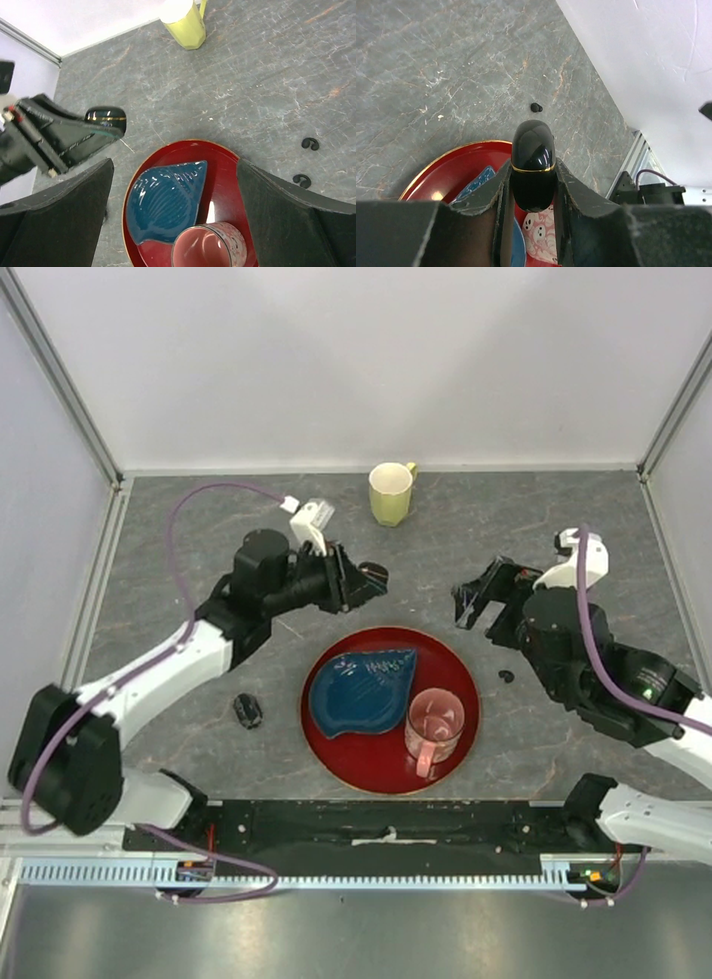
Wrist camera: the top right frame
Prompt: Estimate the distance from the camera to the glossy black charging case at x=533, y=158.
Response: 4.3 inches

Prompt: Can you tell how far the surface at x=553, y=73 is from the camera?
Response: 21.0 inches

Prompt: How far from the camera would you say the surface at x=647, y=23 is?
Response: 22.6 inches

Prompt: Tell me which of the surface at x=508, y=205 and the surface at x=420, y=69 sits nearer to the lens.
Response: the surface at x=508, y=205

